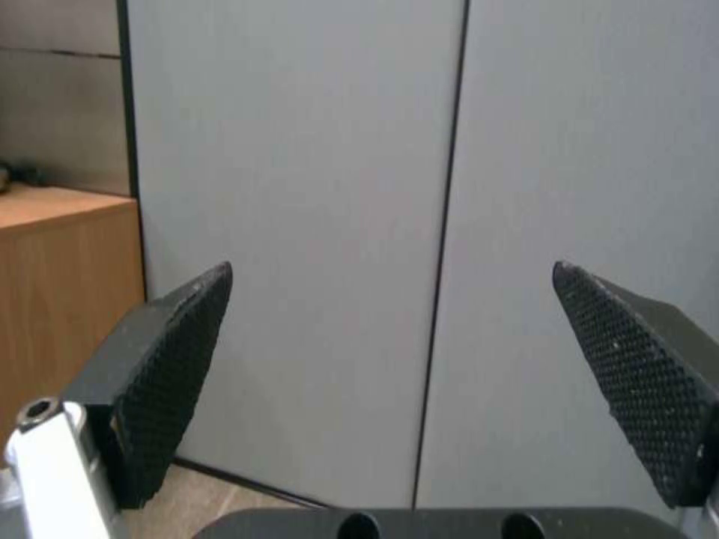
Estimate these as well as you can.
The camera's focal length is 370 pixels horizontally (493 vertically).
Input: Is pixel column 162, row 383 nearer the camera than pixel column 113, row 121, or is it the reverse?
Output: pixel column 162, row 383
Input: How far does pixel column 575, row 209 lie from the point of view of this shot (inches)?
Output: ~19.7 inches
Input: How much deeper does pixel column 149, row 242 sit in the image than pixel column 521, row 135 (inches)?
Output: ~8.1 inches
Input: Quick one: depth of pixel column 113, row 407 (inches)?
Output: ~2.7 inches
